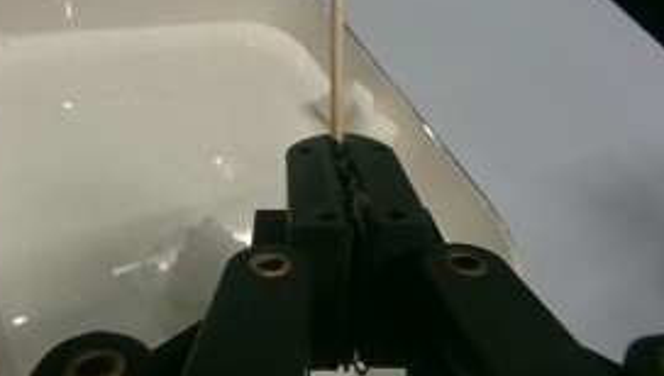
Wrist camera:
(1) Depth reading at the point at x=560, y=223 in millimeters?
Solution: I'd say 227 mm.
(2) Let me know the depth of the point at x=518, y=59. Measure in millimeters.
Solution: It's roughly 301 mm from the lens.
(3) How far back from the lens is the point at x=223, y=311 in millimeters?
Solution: Somewhere near 64 mm.
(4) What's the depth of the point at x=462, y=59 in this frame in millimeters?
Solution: It's roughly 274 mm from the lens.
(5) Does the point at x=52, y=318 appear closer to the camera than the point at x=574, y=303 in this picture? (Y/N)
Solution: Y
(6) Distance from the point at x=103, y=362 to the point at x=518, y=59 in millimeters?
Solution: approx 290 mm
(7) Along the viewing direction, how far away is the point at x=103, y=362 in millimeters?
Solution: 59 mm or so.
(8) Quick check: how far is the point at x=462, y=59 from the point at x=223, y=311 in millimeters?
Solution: I'd say 239 mm.
